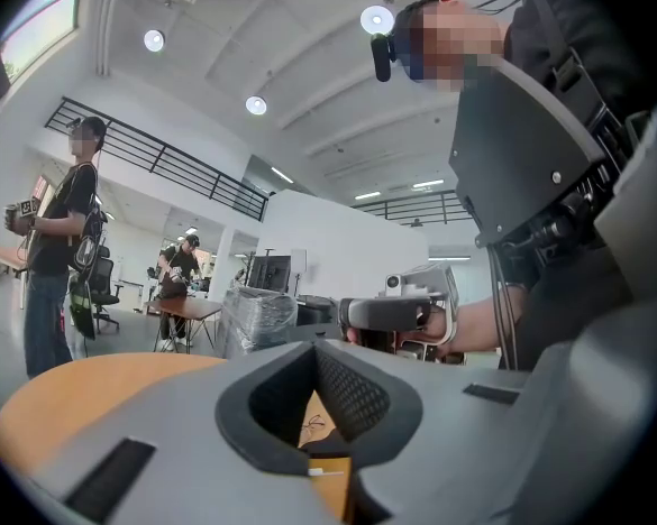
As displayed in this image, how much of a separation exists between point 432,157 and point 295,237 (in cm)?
724.7

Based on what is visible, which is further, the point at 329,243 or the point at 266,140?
the point at 266,140

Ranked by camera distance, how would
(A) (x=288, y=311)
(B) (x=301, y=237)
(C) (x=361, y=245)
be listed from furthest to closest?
(B) (x=301, y=237), (C) (x=361, y=245), (A) (x=288, y=311)

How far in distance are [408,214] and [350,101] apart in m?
4.66

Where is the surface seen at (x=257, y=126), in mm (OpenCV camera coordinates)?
(-2898, -5716, 5458)

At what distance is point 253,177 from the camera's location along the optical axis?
7595 millimetres

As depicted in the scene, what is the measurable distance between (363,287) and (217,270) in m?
4.71

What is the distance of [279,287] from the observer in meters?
4.00

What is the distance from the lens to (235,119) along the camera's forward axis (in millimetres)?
4749

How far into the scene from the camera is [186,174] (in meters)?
3.98

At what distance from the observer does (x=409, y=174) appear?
778.2 cm

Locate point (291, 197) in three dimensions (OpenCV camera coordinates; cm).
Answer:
(-127.0, -223.8, 549.5)

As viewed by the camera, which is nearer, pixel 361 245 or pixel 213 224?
pixel 361 245

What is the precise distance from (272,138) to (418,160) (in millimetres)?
6857

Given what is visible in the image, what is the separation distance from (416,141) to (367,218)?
5.41m

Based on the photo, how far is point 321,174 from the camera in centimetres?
879.4

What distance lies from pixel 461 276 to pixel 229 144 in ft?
31.67

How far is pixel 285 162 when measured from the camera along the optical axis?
698.7 cm

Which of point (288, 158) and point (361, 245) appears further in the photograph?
point (288, 158)

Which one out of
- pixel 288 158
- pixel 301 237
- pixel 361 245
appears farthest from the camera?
pixel 288 158

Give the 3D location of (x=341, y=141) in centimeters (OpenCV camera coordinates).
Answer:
(67.2, -538.4, 652.1)

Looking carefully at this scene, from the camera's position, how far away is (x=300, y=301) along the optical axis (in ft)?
8.84

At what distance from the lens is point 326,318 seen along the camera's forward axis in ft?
8.71
